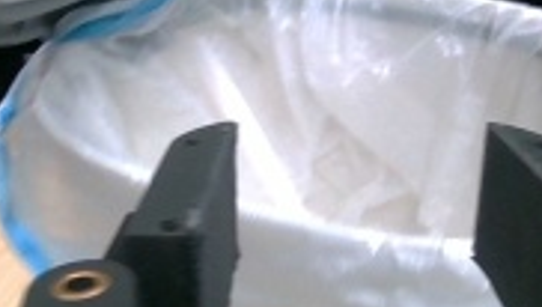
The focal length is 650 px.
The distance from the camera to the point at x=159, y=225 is 7.5 centimeters.
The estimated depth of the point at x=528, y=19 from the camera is 28.5 centimeters.
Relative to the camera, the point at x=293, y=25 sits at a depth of 32.4 centimeters.
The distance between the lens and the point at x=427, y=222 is 30.2 centimeters.
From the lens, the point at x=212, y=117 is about 29.8 centimeters away.
